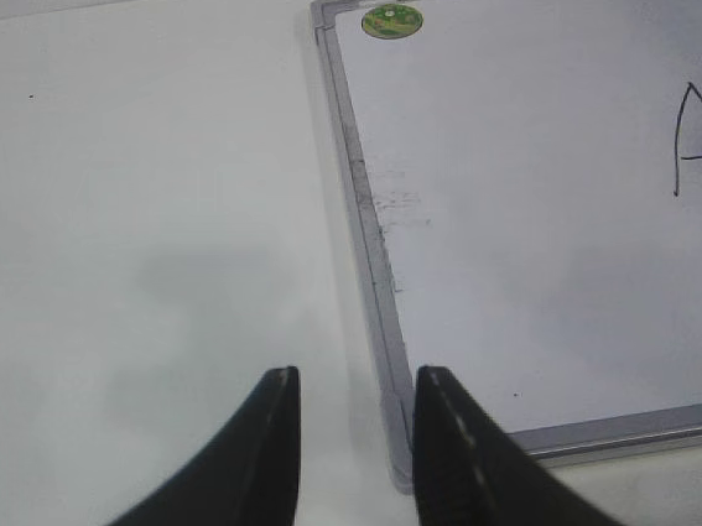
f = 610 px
- At what distance from the camera does the spot at pixel (76,245) appear? In inches, please. Roughly is fine.
- 16 inches.
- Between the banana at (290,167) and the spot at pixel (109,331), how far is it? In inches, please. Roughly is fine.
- No banana in view.
- Order the spot at pixel (525,69) and the spot at pixel (411,491) by distance to the camera: which is closest?
- The spot at pixel (411,491).
- Locate a white table with one point.
- (136,222)
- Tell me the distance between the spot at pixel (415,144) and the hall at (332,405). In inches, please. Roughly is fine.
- Can't see any hall.
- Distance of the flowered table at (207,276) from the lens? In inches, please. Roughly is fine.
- No flowered table in this image.
